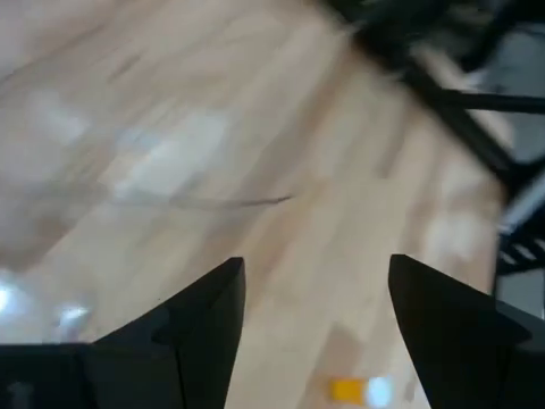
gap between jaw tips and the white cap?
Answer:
282 mm
